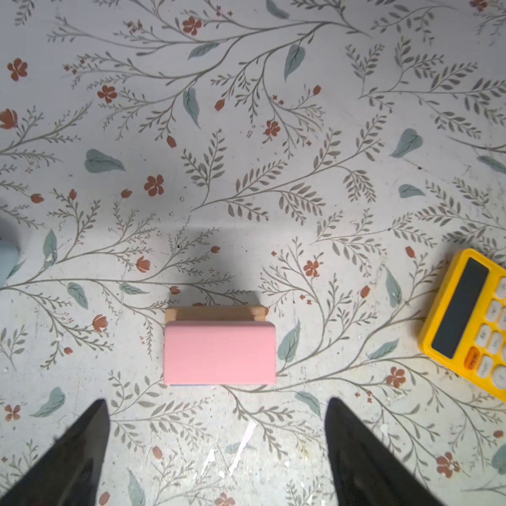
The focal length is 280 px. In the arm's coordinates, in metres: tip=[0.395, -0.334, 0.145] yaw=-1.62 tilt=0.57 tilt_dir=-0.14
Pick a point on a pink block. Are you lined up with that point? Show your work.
Pink block: pixel (219, 352)
Spot straight below the gripper: (207, 368)
Error right in the image ≈ 0.007 m
Error up in the image ≈ 0.007 m
Image right, in the arm's axes = (cos(yaw), sin(yaw)) = (cos(-1.62), sin(-1.62)) = (-0.049, -0.999)
Image up, in the arm's axes = (-sin(yaw), cos(yaw)) = (0.999, -0.049)
Move = error right × image right + error up × image up = 0.007 × (-0.049, -0.999) + 0.007 × (0.999, -0.049) = (0.007, -0.007) m
New position = tip + move = (0.395, -0.334) + (0.007, -0.007) = (0.402, -0.341) m
Distance to move = √(0.007² + (-0.007)²) = 0.010 m
Lined up (within 0.02 m)? 0.010 < 0.02, so yes
